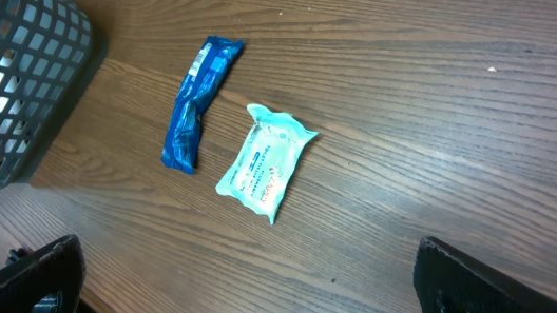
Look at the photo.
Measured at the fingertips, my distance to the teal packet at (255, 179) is 30.0 centimetres.
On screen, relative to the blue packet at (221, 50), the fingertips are lower.
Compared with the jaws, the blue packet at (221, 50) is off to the left.
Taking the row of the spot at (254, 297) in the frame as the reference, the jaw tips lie above it.
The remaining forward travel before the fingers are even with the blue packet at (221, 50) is 37.5 centimetres.
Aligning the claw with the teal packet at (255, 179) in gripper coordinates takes 0.8 centimetres right and 14.5 centimetres down.
